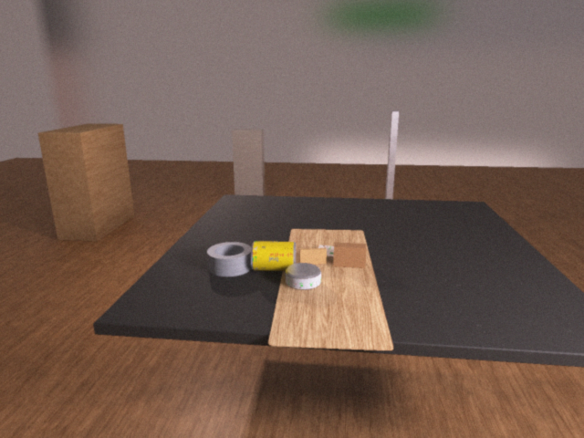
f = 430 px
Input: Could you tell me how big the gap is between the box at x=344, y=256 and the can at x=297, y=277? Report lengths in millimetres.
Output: 79
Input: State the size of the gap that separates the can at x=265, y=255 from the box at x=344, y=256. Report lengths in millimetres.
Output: 97
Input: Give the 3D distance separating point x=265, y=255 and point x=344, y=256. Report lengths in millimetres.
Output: 205
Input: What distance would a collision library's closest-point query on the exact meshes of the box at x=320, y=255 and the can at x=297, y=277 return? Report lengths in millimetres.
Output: 60
